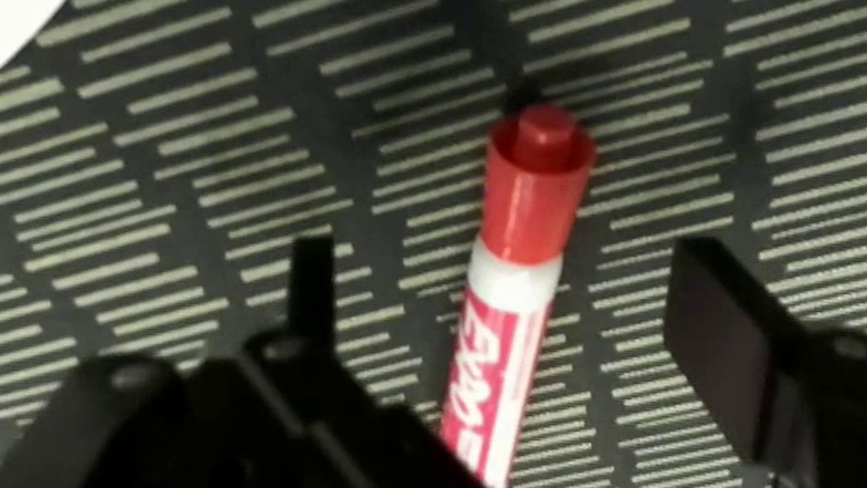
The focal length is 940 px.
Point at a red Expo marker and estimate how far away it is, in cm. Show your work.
Position in the image: (510, 305)
Opposite edges: (467, 282), (552, 304)
Apparent span = √((552 − 467)² + (304 − 282)²) = 88 px
Physical span ≈ 1.6 cm
Depth = focal length × physical span ÷ apparent span = 940 × 1.6 ÷ 88 = 17.1 cm
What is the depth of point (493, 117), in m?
0.167
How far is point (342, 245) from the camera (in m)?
0.187
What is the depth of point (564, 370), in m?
0.214
